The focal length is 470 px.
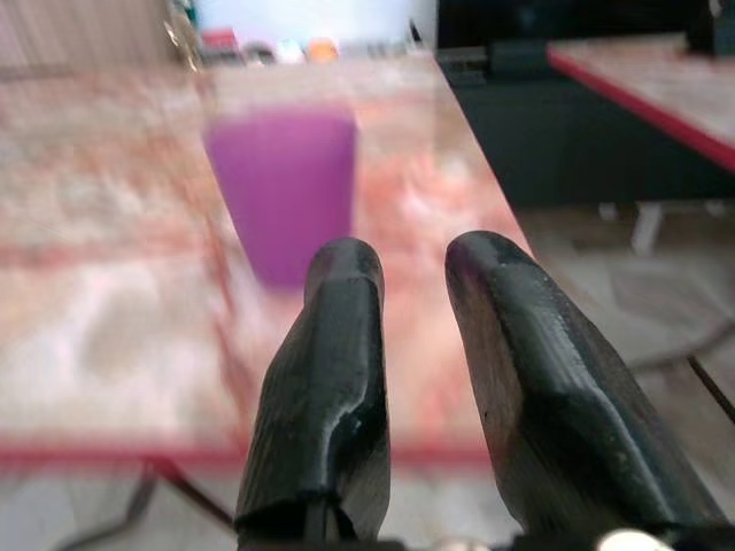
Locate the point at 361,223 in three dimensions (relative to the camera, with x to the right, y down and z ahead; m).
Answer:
(-0.004, -0.032, 0.302)

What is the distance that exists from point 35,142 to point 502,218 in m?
0.52

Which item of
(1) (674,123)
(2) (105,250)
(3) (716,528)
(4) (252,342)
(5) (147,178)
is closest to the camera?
(3) (716,528)

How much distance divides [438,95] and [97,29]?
3.260 ft

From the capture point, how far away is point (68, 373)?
20.6 cm

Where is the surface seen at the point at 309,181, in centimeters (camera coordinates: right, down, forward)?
(-2.6, -4.1, 21.3)

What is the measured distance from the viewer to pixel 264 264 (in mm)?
246

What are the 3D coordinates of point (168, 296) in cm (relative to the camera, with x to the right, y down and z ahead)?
(-10.6, 1.3, 24.8)

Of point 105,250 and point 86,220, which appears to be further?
point 86,220

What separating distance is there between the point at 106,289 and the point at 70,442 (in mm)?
100

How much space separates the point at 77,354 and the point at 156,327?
0.04 metres

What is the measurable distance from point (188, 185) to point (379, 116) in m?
0.23

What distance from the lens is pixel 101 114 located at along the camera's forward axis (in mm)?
618

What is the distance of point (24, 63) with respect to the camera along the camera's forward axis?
3.555ft

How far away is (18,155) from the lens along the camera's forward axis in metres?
0.48

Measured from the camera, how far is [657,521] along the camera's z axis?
58 millimetres

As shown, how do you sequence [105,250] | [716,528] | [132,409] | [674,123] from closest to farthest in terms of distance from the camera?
1. [716,528]
2. [132,409]
3. [105,250]
4. [674,123]

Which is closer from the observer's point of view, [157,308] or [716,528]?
[716,528]

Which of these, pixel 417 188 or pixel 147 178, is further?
pixel 147 178

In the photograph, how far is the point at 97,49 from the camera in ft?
3.69

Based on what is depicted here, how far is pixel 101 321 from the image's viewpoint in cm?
23.4

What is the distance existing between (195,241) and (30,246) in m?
0.12

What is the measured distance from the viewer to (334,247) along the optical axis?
0.326 ft
